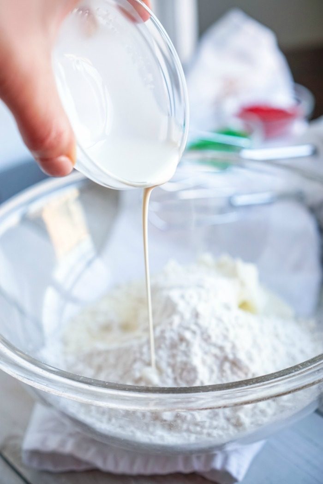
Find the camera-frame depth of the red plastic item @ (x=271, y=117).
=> about 0.931 m
